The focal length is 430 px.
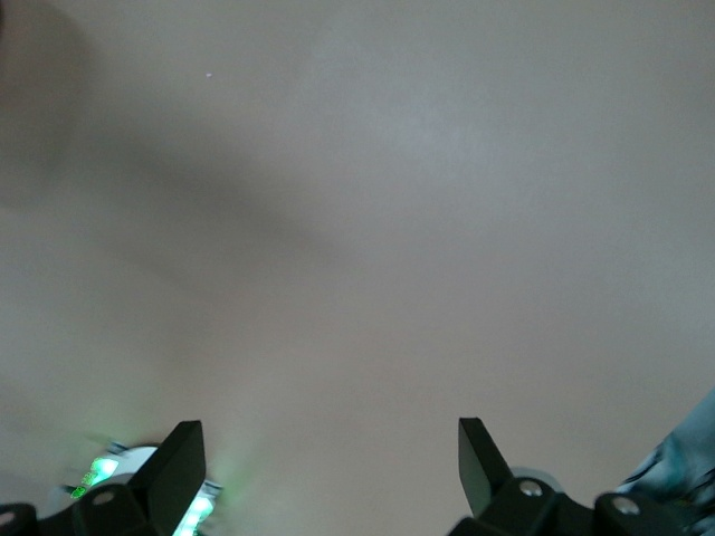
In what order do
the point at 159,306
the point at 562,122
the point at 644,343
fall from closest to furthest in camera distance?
the point at 562,122 < the point at 159,306 < the point at 644,343

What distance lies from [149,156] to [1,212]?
0.210 metres

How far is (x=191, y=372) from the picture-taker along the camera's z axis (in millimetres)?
634

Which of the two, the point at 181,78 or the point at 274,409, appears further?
the point at 274,409

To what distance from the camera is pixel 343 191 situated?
1.841 ft

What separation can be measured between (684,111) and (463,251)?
328mm

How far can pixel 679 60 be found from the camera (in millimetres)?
527

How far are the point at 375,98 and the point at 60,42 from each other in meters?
0.372

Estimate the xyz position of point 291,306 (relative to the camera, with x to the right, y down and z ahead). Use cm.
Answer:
(-9.7, 5.1, 60.8)

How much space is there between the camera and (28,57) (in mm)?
500

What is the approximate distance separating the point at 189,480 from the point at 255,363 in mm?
510

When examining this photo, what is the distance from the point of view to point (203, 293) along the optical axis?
596 mm

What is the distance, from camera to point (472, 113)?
537mm

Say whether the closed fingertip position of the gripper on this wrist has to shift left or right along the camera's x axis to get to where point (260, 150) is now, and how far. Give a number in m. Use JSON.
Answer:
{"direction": "left", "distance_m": 0.114}

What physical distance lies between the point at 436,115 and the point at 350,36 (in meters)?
0.138

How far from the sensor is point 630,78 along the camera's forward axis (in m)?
0.531

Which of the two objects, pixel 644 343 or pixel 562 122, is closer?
pixel 562 122

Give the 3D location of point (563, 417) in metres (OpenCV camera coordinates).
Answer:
(0.323, 0.234, 0.681)

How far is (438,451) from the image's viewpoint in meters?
0.692

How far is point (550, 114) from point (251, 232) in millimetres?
411

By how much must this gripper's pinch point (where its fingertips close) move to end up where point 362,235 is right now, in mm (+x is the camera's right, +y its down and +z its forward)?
(14, -106, 416)

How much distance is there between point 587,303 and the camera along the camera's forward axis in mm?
622

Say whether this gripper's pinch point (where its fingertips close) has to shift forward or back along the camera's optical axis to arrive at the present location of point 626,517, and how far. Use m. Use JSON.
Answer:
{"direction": "back", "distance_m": 0.072}

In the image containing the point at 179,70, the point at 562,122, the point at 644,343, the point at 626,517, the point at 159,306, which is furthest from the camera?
the point at 644,343

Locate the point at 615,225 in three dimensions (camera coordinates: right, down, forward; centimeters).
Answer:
(34.9, -6.1, 58.8)

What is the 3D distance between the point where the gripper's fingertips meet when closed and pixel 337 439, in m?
0.556

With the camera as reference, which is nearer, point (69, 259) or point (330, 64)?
point (330, 64)
